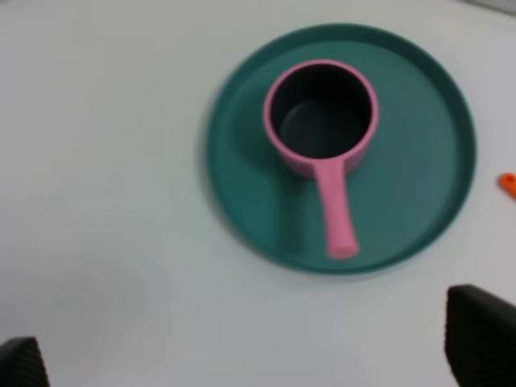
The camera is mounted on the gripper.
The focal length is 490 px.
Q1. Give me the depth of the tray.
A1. 421 mm

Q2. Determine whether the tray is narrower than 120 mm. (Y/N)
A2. N

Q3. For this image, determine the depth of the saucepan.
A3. 445 mm

